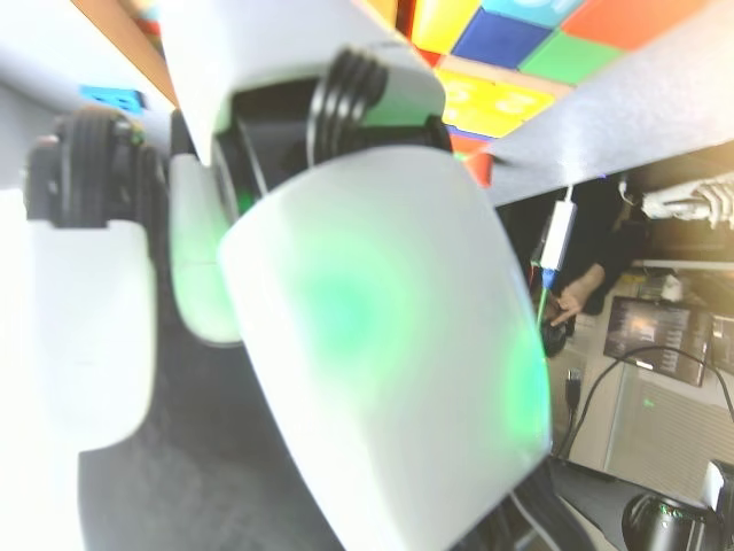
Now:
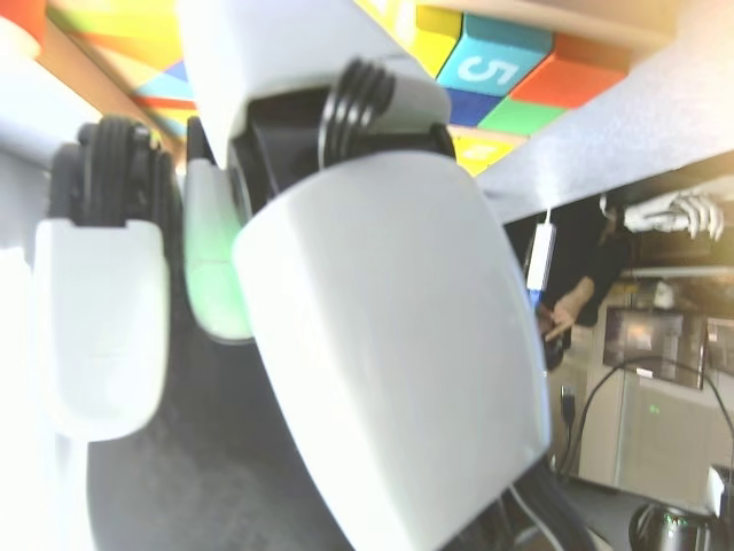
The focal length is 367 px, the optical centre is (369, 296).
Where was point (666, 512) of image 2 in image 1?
[662, 503]
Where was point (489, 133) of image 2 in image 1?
[530, 79]
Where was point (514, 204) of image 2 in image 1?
[534, 178]
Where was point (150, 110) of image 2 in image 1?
[158, 41]
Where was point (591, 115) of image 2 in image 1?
[637, 74]
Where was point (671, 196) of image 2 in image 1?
[694, 184]
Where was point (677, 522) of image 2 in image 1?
[672, 514]
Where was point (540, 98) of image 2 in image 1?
[597, 33]
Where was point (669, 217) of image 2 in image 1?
[689, 205]
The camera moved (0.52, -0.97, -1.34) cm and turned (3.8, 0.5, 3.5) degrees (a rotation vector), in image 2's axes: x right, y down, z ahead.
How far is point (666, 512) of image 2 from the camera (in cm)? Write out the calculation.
In image 1: (662, 503)
Lens distortion: too large to triangulate
Estimated depth ≈ 41.2 cm
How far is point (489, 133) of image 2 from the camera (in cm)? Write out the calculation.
In image 1: (530, 79)
Lens distortion: too large to triangulate
Estimated depth ≈ 17.8 cm
